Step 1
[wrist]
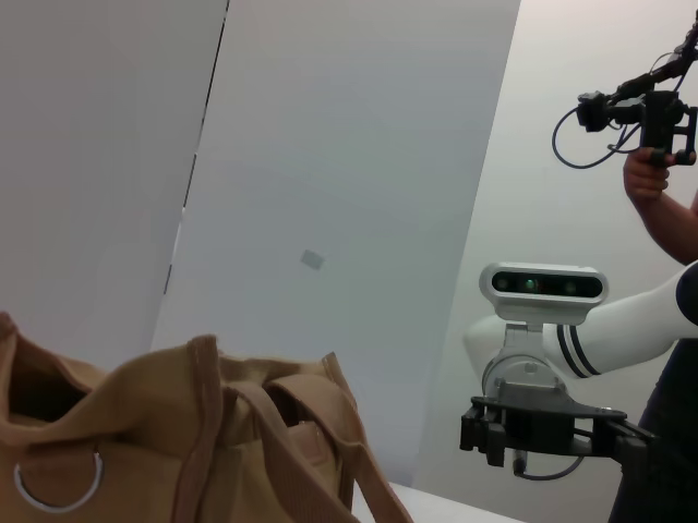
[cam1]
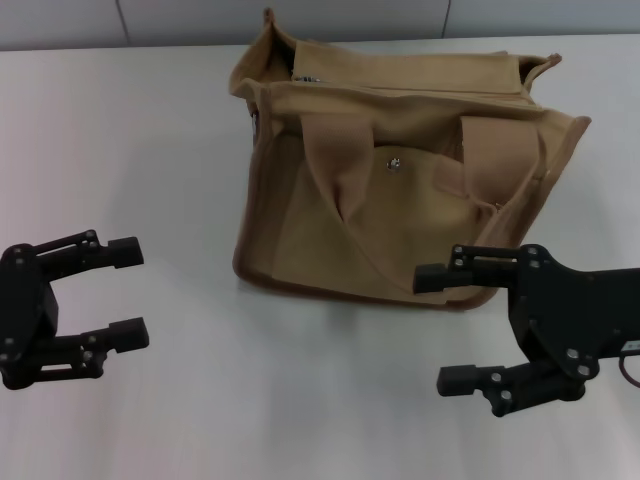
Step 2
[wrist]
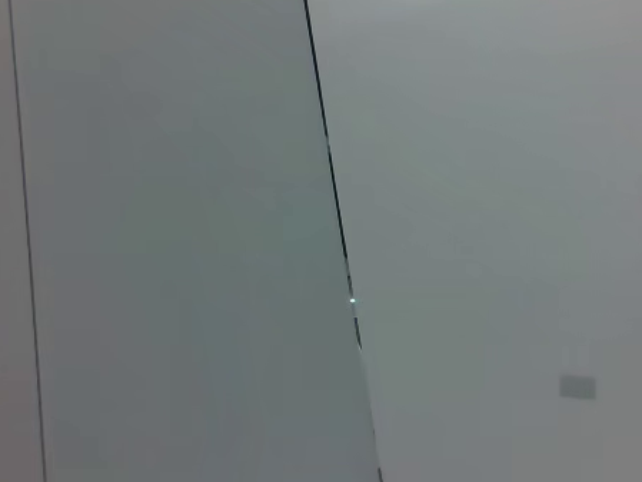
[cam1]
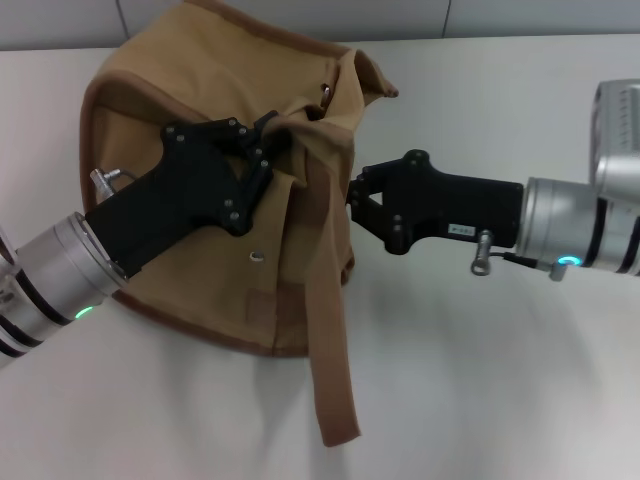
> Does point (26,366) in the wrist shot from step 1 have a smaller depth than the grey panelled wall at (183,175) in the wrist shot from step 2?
yep
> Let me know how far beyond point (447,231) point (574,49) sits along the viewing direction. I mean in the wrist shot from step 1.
about 874 mm
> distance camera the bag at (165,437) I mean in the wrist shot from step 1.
about 282 mm
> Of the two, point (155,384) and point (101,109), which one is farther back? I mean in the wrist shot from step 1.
point (101,109)
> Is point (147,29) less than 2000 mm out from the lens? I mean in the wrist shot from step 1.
yep
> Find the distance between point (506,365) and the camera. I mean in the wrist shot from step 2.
about 815 mm
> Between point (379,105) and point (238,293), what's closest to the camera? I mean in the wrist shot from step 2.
point (238,293)
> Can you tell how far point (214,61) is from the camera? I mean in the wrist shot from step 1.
about 938 mm
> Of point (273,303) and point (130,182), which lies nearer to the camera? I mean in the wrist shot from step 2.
point (130,182)
